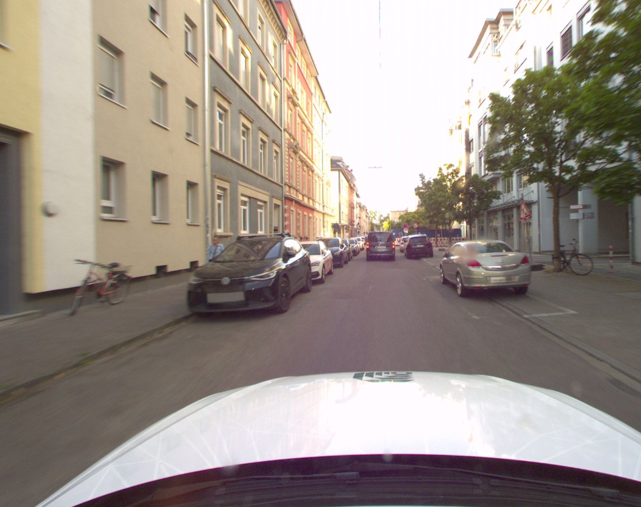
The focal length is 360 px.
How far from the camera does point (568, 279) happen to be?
10039 millimetres

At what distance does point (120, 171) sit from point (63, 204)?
203 centimetres

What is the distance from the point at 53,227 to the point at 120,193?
2.21 m

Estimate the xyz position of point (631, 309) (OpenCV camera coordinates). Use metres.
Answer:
(5.77, 1.05, 5.94)

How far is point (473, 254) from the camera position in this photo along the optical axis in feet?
27.8

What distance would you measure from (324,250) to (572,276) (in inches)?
331

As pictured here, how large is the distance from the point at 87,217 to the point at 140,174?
81.5 inches

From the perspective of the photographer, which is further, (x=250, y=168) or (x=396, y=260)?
(x=396, y=260)

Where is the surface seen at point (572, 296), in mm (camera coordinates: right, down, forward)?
(5793, 991, 7540)

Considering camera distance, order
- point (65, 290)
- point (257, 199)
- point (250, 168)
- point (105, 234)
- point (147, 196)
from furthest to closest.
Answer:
point (257, 199), point (250, 168), point (147, 196), point (105, 234), point (65, 290)

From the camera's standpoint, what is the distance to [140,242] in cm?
1039

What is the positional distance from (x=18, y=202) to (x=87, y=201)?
133 centimetres

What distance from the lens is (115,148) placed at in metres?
9.46

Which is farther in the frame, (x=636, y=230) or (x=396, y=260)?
(x=396, y=260)

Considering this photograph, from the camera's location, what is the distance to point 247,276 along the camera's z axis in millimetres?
7217

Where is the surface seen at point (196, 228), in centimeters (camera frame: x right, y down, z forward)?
(-408, -87, 1316)

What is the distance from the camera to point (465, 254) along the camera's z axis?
875cm

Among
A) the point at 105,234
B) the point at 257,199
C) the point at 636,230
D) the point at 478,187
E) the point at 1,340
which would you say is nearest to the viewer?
the point at 1,340

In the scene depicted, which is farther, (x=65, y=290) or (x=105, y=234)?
(x=105, y=234)

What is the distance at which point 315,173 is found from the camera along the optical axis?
3622cm

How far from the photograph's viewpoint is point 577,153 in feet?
31.5

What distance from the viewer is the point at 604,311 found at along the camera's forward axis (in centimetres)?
601

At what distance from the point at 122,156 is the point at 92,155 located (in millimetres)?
989
